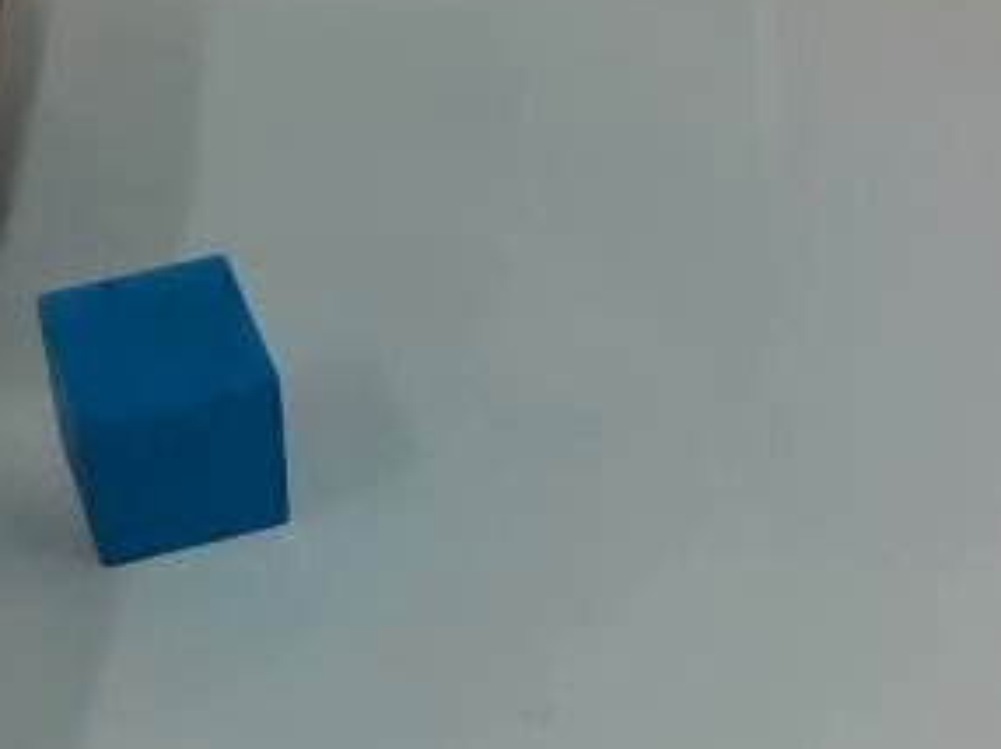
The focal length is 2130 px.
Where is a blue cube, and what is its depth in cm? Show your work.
Position in the image: (162, 372)
Opposite edges: (140, 276), (199, 543)
Apparent size = sqrt((199 - 140)^2 + (543 - 276)^2) = 273 px
Real size ≈ 6.6 cm
Depth = focal length * real size / apparent size = 2130 * 6.6 / 273 = 51.5 cm
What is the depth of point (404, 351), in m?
0.57
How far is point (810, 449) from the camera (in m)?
0.54
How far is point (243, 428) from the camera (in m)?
0.50
